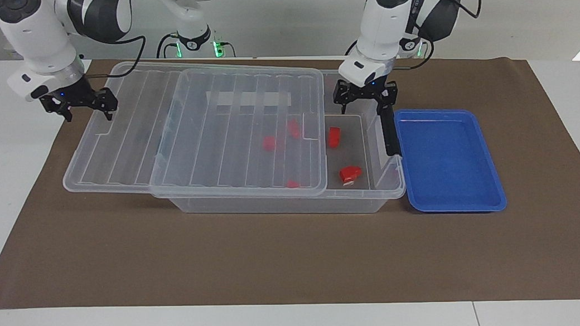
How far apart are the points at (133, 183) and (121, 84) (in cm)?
30.6
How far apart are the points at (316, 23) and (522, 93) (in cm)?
108.5
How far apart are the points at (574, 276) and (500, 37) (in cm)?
156.7
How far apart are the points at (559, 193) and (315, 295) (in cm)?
74.1
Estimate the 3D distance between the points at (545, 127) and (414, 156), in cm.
46.1
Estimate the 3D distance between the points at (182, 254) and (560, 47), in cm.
241.4
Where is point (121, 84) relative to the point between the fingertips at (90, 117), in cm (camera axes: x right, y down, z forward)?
4.9, -8.9, 5.9
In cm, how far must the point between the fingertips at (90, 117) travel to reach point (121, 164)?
18.0
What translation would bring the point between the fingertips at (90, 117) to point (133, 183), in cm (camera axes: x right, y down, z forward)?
15.8, 14.6, -10.3
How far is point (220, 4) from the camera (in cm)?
176.2
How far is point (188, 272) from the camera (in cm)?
82.1
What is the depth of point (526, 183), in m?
0.98
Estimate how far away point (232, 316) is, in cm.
76.7
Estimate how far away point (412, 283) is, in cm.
81.3
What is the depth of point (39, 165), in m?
0.98
